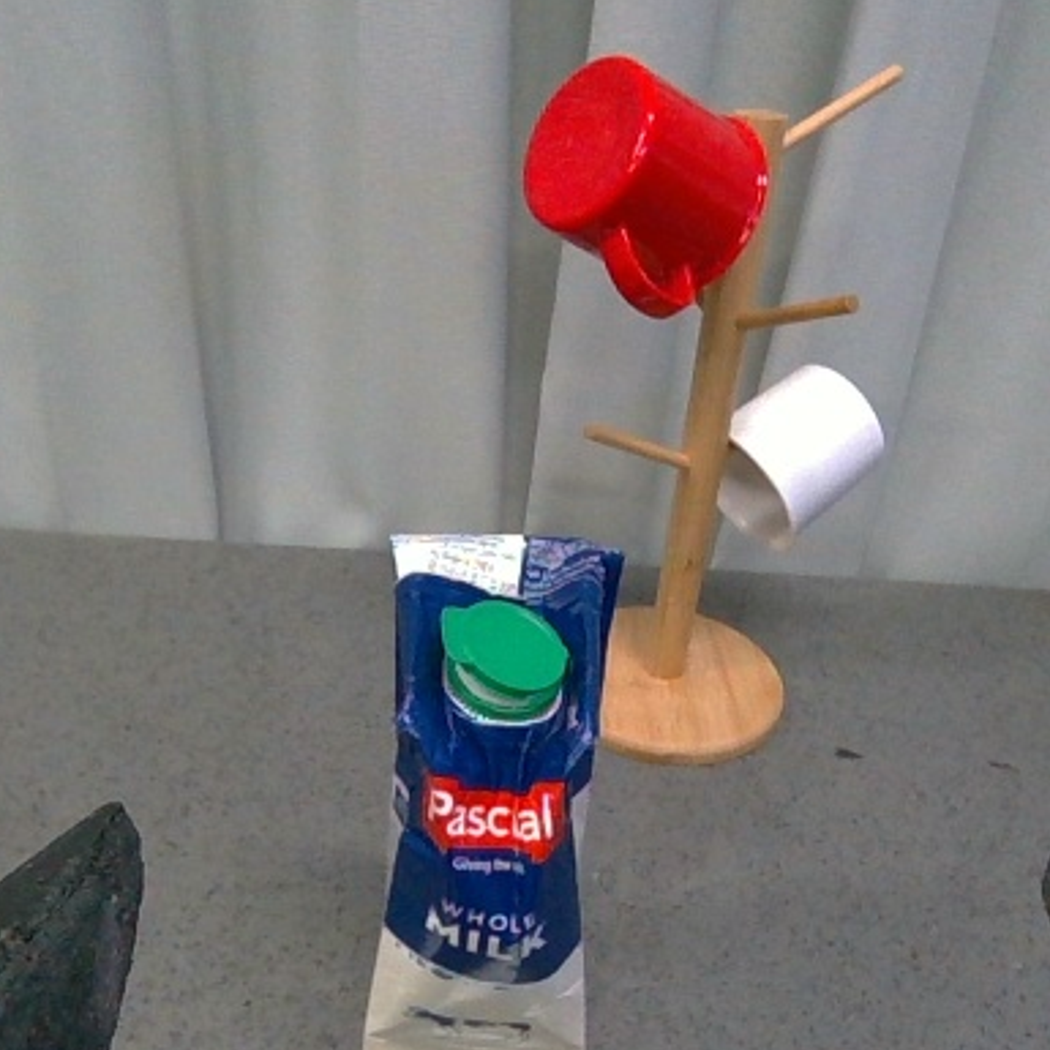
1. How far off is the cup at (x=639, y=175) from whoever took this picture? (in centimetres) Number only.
38.8
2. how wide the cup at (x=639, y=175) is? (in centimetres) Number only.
9.2
